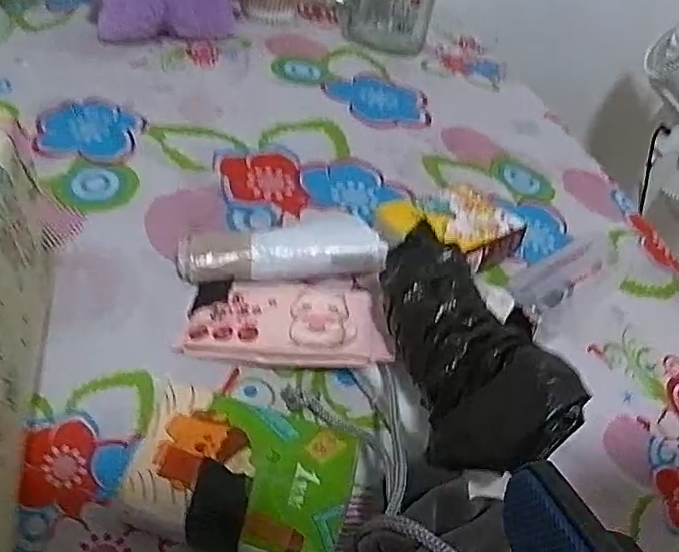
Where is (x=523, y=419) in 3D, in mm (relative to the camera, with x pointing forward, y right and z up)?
(187, 59, -45)

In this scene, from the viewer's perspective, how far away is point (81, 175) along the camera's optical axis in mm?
327

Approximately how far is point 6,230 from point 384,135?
0.984ft

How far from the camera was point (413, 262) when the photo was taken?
0.249m

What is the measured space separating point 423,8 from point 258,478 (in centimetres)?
46.3

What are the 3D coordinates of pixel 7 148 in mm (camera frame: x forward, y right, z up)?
(177, -107, 42)

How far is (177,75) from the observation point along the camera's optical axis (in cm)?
44.0

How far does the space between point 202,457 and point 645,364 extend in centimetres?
24.3

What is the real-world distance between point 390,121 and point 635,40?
56.5 cm

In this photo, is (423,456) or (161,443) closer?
(161,443)

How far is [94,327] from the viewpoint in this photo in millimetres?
249

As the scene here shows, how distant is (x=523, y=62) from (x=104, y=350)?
694 millimetres

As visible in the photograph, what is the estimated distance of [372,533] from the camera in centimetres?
18.1

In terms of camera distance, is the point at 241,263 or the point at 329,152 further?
the point at 329,152

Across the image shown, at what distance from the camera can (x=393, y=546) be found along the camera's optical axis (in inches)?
6.74

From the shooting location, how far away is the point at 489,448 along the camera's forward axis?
19.1cm

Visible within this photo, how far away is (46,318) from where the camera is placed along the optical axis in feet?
0.808

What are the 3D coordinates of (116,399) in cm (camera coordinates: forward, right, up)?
(22.6, -8.6, -4.9)

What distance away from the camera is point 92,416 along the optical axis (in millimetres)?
217

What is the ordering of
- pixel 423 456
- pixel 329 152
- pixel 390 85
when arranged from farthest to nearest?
pixel 390 85 > pixel 329 152 > pixel 423 456

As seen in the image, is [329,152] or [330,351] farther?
[329,152]

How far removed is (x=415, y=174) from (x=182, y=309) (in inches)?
7.41

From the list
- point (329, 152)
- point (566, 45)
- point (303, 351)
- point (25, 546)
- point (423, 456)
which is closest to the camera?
point (25, 546)
